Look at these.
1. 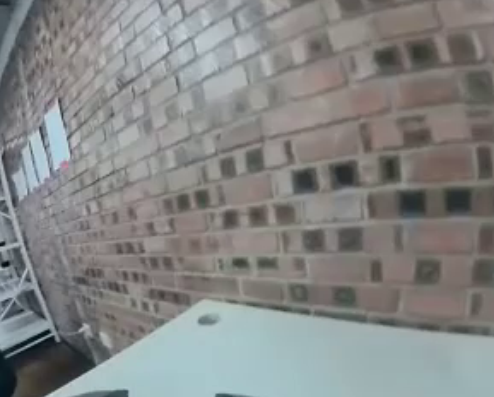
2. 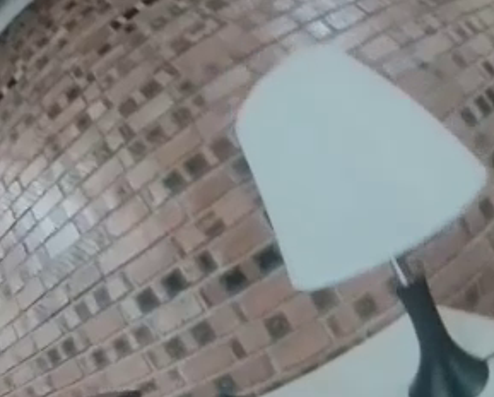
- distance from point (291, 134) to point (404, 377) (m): 0.41
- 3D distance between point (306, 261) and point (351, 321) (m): 0.31
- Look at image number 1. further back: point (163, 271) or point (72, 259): point (72, 259)
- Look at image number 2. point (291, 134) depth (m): 0.25
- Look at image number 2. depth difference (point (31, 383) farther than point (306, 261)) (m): 0.17
